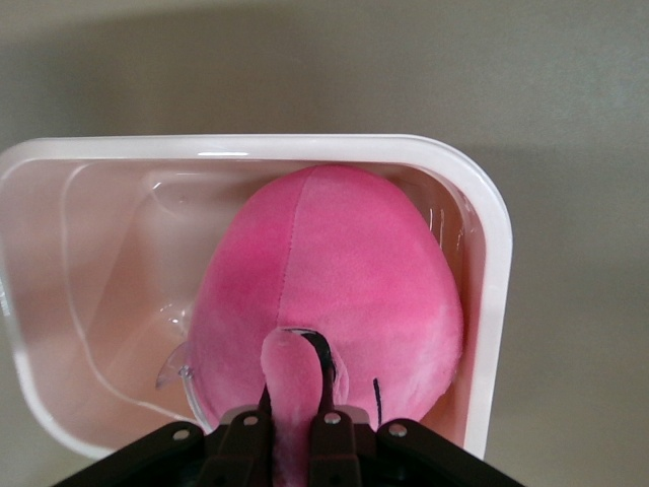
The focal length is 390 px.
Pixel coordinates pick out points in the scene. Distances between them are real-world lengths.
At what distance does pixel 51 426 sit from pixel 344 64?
1.190 feet

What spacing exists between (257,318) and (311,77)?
22.2 centimetres

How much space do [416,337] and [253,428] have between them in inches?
4.32

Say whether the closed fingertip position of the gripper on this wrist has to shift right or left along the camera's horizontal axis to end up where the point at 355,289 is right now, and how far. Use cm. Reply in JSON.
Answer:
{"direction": "right", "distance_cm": 2.5}

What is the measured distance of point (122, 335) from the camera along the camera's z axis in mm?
363

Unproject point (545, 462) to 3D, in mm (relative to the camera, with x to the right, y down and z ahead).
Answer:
(210, 209, 374)

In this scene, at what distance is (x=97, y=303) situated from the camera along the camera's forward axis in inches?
13.49

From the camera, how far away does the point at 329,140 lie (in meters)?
0.196

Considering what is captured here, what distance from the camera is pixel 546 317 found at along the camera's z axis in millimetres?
337

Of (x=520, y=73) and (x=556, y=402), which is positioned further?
(x=556, y=402)

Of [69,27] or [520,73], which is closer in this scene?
[520,73]

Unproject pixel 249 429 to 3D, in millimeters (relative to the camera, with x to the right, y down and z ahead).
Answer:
(-22, 53, 112)

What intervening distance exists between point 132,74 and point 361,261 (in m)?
0.297

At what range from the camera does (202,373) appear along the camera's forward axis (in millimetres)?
188

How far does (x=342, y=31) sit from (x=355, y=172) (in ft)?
0.482

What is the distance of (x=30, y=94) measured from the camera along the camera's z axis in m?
0.383

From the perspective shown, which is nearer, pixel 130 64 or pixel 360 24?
pixel 360 24

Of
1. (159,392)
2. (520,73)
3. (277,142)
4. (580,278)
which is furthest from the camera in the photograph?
(159,392)

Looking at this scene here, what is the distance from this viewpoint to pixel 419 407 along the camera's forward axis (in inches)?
7.98

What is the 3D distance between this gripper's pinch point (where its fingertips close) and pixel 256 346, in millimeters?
31

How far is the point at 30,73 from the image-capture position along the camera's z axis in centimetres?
37.7

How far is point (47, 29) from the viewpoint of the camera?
36.2 centimetres

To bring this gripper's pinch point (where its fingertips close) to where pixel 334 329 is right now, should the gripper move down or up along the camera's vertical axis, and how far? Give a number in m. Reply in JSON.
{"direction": "up", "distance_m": 0.020}

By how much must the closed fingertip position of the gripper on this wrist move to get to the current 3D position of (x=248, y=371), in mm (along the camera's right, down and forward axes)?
(-25, -1, 17)

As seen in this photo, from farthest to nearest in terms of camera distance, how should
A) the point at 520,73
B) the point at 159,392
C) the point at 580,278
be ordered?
the point at 159,392 → the point at 580,278 → the point at 520,73

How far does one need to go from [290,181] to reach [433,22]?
0.586 feet

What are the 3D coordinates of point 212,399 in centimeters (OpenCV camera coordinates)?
(-5.4, 7.3, 18.4)
